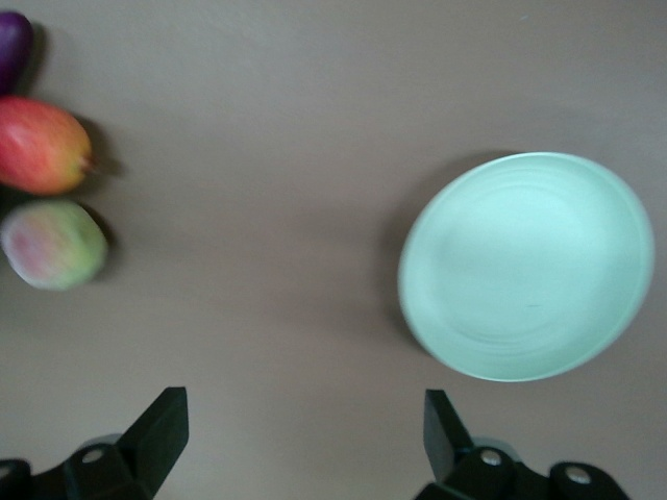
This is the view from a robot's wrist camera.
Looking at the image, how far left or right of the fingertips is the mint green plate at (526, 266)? Probably 19.6 centimeters right.
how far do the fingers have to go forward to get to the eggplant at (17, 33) Roughly 19.6 centimeters ahead of the tips.
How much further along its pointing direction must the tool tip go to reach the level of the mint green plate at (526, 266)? 22.4 centimeters from the fingertips.
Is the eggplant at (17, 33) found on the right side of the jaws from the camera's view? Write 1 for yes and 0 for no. 0
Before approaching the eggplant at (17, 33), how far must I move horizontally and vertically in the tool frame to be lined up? The gripper should go 25.0 centimeters left and 21.9 centimeters up.
